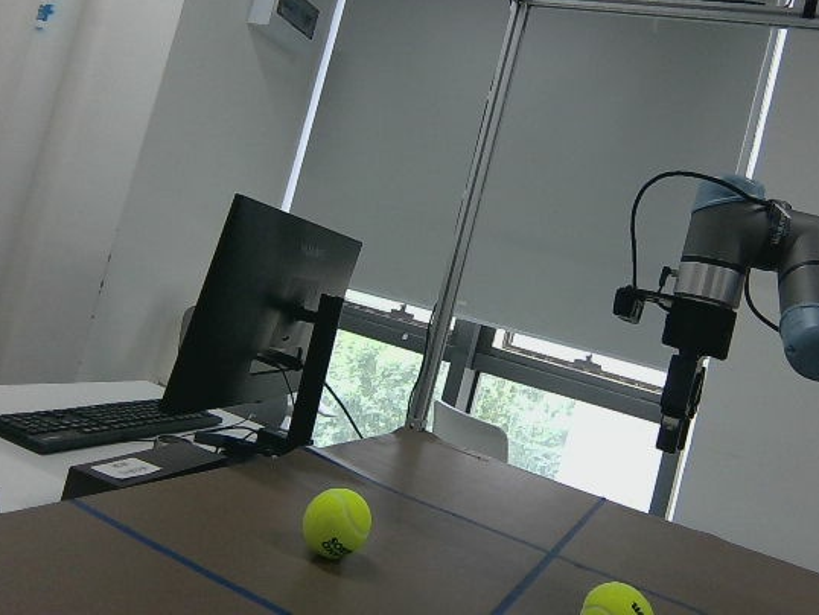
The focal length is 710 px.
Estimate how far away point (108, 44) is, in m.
2.27
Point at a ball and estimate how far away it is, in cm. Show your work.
Position in the image: (338, 515)
Edge pixels: (303, 524), (370, 524)
Apparent size = 370 − 303 = 67 px
True size ≈ 6.7 cm
Depth = focal length × true size / apparent size = 710 × 6.7 / 67 = 71.0 cm
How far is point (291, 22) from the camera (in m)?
2.70
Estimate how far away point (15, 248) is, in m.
2.29
